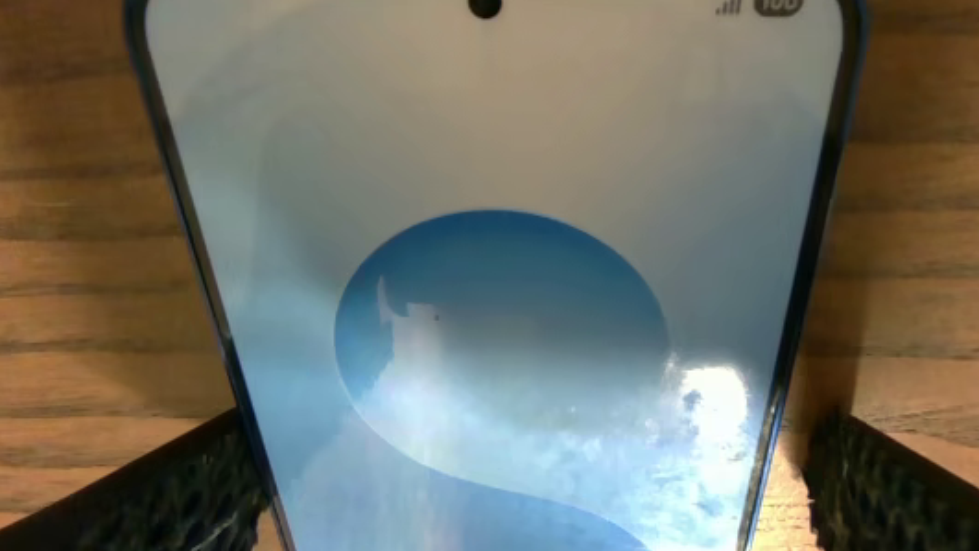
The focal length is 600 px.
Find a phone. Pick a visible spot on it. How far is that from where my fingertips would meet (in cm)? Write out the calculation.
Where the fingertips would meet: at (540, 448), depth ≈ 9.5 cm
Phone: at (502, 135), depth ≈ 6.9 cm
Ahead = object depth - fingertip depth = 6.9 - 9.5 = -2.6 cm
Right of the fingertips ≈ -0.4 cm
Down from the fingertips ≈ -4.5 cm
Total distance = sqrt(ahead^2 + right^2 + down^2) = sqrt((-2.6)^2 + (-0.4)^2 + (-4.5)^2) = 5.2 cm
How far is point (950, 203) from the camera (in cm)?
7.7
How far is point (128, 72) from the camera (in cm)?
7.0
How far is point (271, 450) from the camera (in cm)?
9.3
